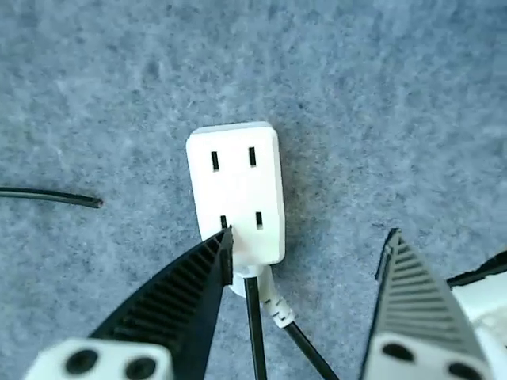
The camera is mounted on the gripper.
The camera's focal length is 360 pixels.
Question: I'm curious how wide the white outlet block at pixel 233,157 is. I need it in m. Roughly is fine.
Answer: 0.03 metres

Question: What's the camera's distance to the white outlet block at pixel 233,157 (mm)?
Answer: 123 millimetres

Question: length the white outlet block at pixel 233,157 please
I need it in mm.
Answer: 55 millimetres

